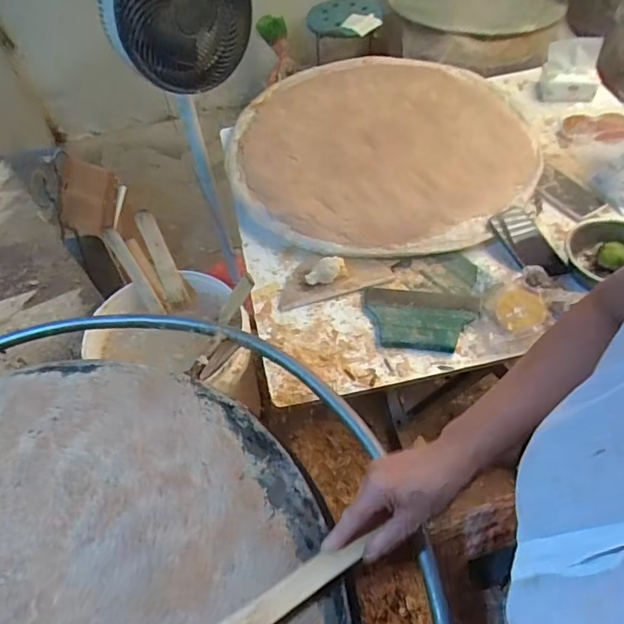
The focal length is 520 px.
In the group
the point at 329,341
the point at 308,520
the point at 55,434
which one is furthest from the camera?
the point at 329,341

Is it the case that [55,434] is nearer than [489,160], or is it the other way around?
[55,434]

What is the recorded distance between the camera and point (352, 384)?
0.833m

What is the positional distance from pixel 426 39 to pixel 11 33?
1.703m

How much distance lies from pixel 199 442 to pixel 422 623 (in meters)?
0.937

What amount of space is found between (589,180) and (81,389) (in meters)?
1.006

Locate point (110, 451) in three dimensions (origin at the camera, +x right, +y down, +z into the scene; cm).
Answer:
(-22.6, 15.6, 57.8)

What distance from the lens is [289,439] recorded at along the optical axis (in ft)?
4.120

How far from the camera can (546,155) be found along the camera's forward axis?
1128 mm

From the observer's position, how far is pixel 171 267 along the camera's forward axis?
0.983 meters

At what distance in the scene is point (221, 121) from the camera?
2.564 meters

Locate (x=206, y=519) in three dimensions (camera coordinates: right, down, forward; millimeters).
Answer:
(-108, 211, 526)

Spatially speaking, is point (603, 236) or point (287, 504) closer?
point (287, 504)

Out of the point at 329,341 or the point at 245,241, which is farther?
the point at 245,241

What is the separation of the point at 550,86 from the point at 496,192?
0.422 m

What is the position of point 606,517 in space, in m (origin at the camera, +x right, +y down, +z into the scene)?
(0.165, 0.115, 0.289)

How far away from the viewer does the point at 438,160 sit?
1.094 meters

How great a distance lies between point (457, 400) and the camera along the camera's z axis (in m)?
1.496

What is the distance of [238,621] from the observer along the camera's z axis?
458 millimetres

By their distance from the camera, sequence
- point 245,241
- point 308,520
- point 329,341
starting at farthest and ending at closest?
point 245,241, point 329,341, point 308,520

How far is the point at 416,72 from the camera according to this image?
4.284 feet

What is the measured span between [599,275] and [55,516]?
940 millimetres

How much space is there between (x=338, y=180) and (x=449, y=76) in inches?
18.79
